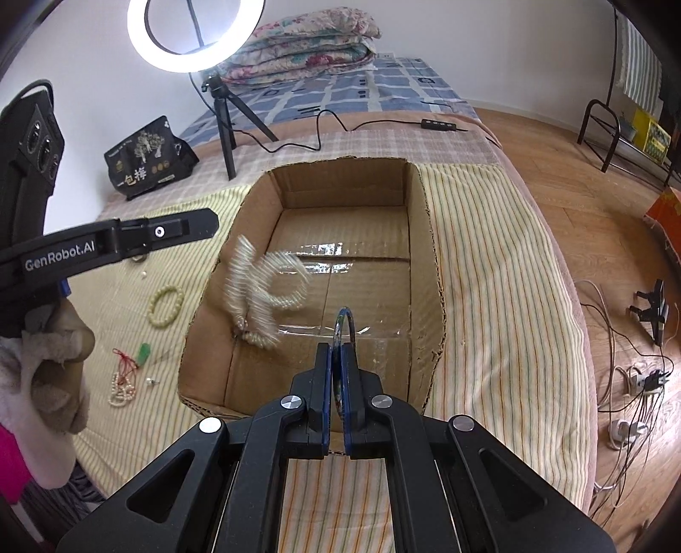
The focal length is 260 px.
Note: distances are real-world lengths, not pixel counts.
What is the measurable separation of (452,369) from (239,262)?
0.213 meters

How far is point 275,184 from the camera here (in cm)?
29.2

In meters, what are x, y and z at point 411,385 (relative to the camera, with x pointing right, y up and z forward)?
(0.057, -0.077, 0.180)

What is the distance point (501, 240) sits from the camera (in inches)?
9.67

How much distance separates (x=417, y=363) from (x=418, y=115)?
0.505 meters

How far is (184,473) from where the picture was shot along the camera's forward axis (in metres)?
0.048

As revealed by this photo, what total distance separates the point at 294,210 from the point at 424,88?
71.0cm

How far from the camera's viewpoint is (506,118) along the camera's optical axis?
1.088 metres

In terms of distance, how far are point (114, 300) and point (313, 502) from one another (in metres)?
0.390

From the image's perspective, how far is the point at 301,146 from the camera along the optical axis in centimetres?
42.7

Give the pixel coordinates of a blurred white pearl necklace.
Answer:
(261, 293)

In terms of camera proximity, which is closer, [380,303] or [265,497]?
[265,497]

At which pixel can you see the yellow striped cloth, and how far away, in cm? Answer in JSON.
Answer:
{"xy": [489, 277], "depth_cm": 22.4}

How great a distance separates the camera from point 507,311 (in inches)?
8.07

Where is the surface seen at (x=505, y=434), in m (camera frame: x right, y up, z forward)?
(0.135, -0.121, 0.150)

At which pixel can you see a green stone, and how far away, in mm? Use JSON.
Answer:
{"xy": [144, 354], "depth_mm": 243}

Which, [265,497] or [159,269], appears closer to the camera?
[265,497]

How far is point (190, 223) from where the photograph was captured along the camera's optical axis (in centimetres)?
12.9

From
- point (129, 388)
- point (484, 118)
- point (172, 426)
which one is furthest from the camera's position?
point (484, 118)

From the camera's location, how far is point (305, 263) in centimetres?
26.5
